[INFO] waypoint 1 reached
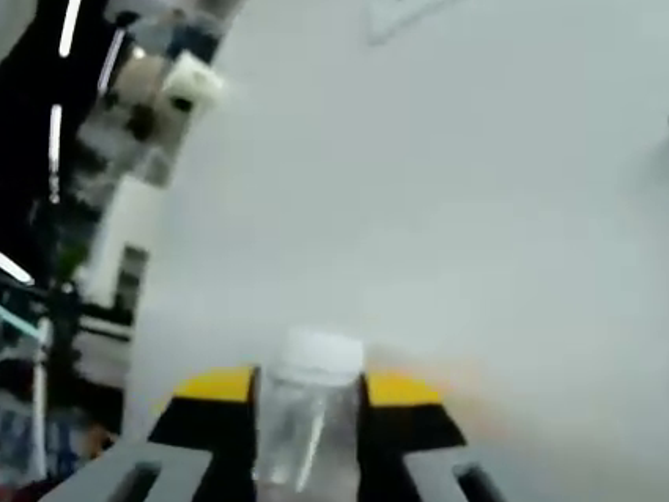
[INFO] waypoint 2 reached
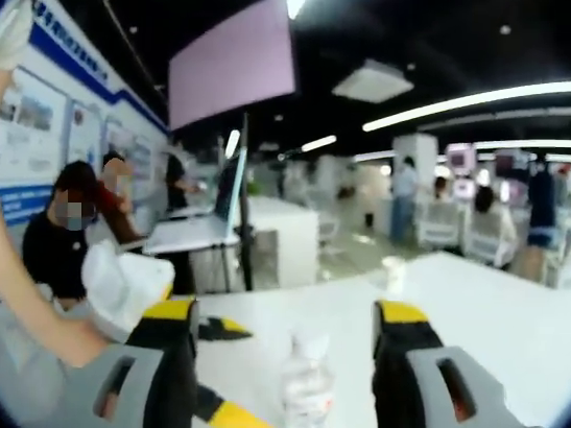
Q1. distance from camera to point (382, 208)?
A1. ~167.4 inches

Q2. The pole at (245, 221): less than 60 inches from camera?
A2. yes

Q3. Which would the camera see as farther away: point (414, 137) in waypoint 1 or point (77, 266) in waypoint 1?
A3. point (77, 266) in waypoint 1

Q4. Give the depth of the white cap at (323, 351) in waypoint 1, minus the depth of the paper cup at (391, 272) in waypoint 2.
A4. -17.2 inches

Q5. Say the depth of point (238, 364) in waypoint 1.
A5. ~8.1 inches

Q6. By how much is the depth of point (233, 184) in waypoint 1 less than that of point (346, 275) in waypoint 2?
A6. 85.8 inches

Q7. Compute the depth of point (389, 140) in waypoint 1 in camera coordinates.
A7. ~6.5 inches

